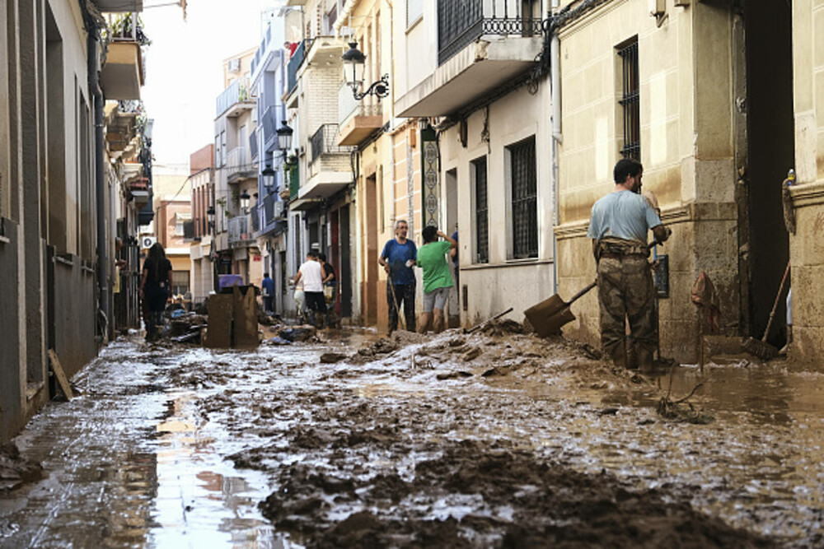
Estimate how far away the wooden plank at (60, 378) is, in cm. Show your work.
Edge pixels: (48, 349), (71, 400)
True size ≈ 40.9 cm
Size in pixels = √((71 - 48)² + (400 - 349)²) = 56 px
Focal length ≈ 1210 px
Depth = focal length × true size / size in pixels = 1210 × 40.9 / 56 = 883.7 cm
